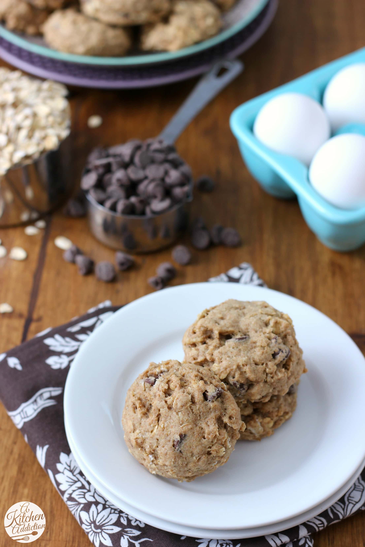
### Teleop here, how wide is the metal measuring cup at (176, 215) so I can set the jaws? Roughly is fine. Tell me briefly.
Best guess: 7 centimetres.

### Give the true size of the stack of cookie at (215, 391) along its longest axis. Roughly is fine. Tell me briefly.
About 10 centimetres, I think.

### What distance separates the stack of cookie at (215, 391) from the camera? Roughly is fine. Tell me briefly.
Maybe 37 centimetres.

